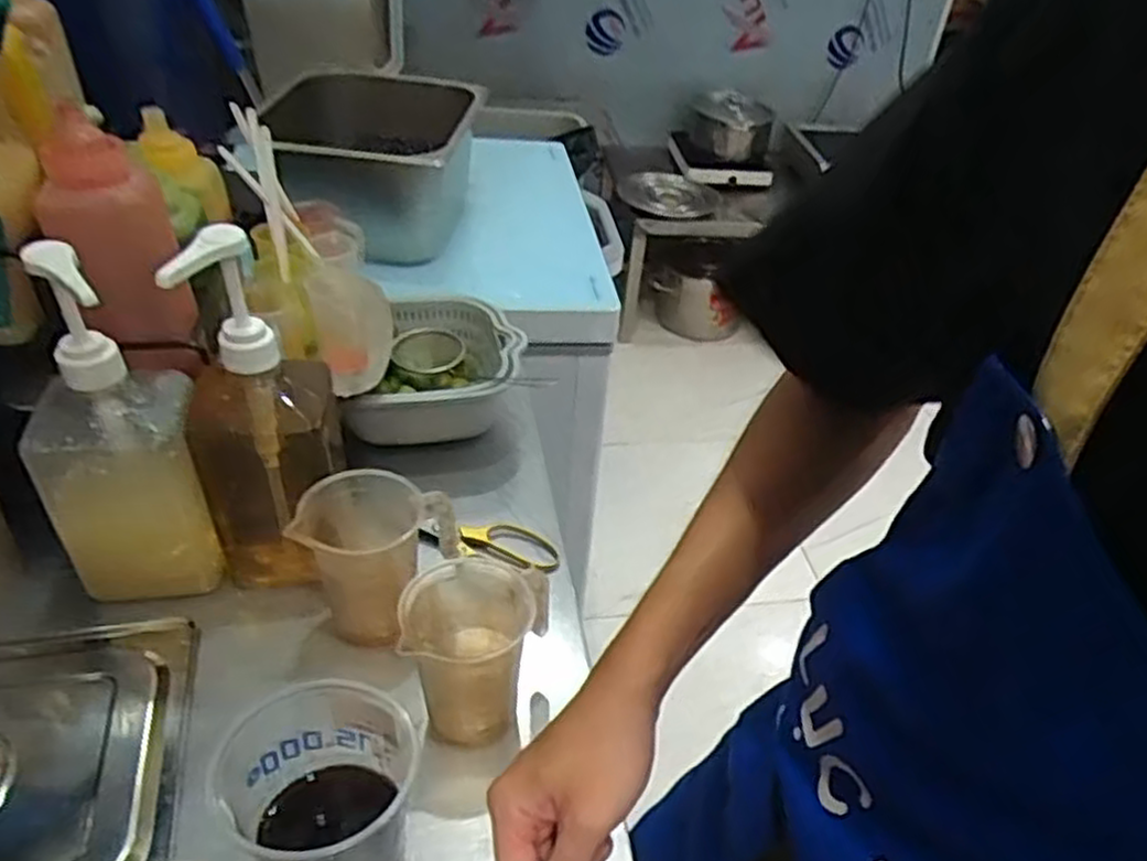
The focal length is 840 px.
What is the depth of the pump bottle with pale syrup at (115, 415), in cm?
65.7
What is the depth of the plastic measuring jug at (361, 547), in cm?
68.7
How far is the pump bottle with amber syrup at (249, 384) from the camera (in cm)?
68.1
